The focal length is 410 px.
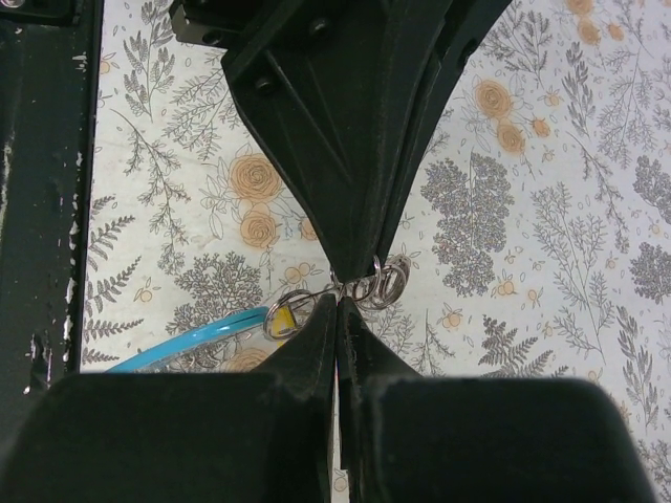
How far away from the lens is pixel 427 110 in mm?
124

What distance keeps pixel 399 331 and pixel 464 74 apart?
0.246 meters

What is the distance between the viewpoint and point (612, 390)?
1.160 ft

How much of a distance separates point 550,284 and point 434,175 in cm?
14.1

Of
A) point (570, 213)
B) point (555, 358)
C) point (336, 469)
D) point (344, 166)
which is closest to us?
point (336, 469)

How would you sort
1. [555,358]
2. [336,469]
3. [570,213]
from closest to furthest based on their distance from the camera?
[336,469] < [555,358] < [570,213]

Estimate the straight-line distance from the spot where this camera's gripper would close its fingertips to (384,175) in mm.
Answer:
52

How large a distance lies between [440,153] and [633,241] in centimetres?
21.3

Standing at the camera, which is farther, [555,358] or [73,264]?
[555,358]

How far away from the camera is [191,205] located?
295 millimetres

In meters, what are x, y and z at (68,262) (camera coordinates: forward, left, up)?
(0.268, 0.178, -0.004)

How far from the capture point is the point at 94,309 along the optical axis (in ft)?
0.874

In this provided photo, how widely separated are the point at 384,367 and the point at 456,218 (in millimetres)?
283

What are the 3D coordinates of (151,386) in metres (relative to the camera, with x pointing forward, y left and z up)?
(0.034, 0.016, -0.011)

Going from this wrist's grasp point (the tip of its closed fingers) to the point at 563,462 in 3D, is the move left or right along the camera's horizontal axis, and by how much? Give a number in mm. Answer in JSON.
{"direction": "right", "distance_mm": 17}

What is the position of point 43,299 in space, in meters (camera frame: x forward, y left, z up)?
(0.260, 0.189, -0.028)

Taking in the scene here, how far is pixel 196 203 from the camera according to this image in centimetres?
29.6

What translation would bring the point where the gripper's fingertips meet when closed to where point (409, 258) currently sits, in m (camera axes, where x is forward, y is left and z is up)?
(0.181, -0.057, 0.017)

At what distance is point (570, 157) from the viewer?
0.392 metres

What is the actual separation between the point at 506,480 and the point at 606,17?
1.877 feet

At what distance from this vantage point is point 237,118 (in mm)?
316

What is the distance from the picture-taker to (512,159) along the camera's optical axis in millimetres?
374

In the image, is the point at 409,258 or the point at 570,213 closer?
the point at 409,258

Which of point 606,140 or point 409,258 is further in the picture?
point 606,140

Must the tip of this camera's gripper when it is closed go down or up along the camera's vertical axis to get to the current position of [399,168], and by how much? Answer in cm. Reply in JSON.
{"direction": "up", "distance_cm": 4.7}

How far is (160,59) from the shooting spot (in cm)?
31.0

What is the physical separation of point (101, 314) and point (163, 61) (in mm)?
194
